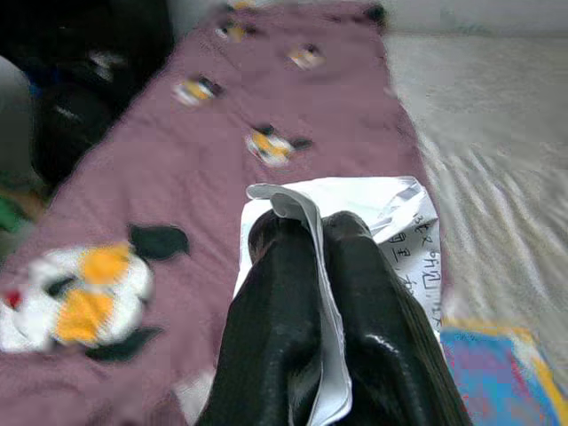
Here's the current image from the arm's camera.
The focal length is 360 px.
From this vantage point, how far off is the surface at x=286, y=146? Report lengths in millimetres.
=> Roughly 702 millimetres
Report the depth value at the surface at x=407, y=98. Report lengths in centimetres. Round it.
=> Roughly 90 centimetres
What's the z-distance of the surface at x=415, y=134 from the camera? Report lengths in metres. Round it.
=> Roughly 0.76 metres
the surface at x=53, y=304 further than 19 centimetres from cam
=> Yes
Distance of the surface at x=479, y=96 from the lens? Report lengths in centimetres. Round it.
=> Roughly 90 centimetres
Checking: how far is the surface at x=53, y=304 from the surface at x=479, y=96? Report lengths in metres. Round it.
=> Roughly 0.98 metres
